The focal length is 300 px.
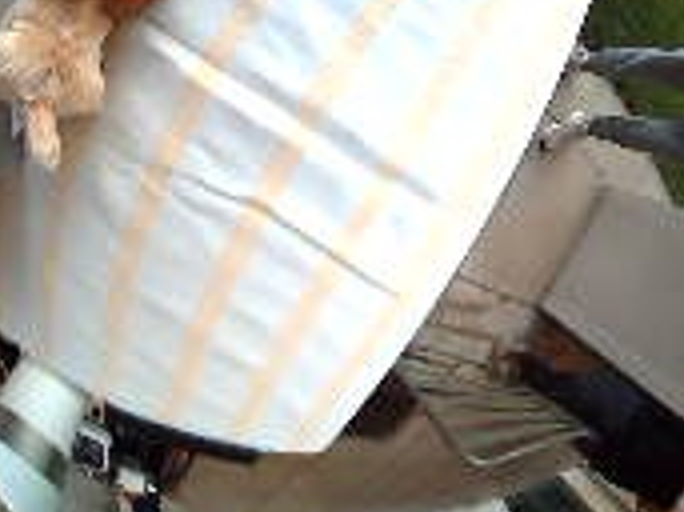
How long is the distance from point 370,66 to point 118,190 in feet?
0.59

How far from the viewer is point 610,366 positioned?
109.6 cm

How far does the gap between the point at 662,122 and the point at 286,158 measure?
121.4 cm

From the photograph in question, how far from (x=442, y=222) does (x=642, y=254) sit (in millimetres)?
1522

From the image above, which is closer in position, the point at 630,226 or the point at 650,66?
the point at 650,66

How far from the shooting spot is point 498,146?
202 millimetres

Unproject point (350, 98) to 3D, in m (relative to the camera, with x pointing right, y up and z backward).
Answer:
(0.003, 0.095, -0.167)

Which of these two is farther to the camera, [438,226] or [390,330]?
[390,330]

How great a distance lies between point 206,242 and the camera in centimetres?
19.5

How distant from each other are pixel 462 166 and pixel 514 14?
13.1cm

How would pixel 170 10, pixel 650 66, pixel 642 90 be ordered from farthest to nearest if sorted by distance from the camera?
pixel 642 90, pixel 650 66, pixel 170 10

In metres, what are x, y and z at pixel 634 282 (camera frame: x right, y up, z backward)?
(1.316, -0.236, -1.030)

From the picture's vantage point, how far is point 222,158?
0.563 feet

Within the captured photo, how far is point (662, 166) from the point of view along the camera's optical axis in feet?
4.10

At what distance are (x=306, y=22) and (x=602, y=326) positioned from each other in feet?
5.50

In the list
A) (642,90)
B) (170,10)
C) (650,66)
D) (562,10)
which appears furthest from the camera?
(642,90)

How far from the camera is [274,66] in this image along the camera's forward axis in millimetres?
150

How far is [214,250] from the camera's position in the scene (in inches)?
7.82

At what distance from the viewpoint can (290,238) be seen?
204 mm

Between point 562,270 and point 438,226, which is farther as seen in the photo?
point 562,270

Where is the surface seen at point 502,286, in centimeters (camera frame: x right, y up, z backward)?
(75.1, -18.0, -135.2)

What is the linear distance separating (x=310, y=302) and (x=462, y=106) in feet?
0.59

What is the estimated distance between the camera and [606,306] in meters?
1.15
